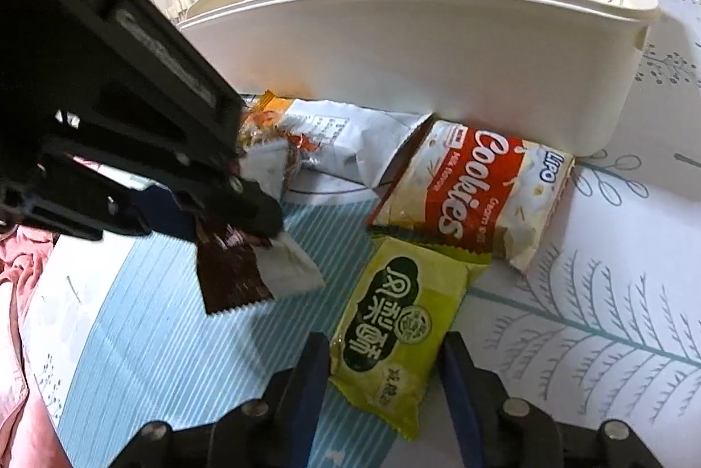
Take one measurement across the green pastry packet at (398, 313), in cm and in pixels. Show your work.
Actual size: about 6.5 cm
Edge pixels: (366, 411), (421, 247)
Apparent size = sqrt((421 - 366)^2 + (411 - 247)^2) = 173 px
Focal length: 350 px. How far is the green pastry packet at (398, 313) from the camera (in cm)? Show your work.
Depth = focal length * actual size / apparent size = 350 * 6.5 / 173 = 13.2 cm
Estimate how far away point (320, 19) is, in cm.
13.9
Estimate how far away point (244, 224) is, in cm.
12.3
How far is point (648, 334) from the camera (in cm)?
10.9
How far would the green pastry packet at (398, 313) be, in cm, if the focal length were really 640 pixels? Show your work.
Depth = focal length * actual size / apparent size = 640 * 6.5 / 173 = 24.0 cm
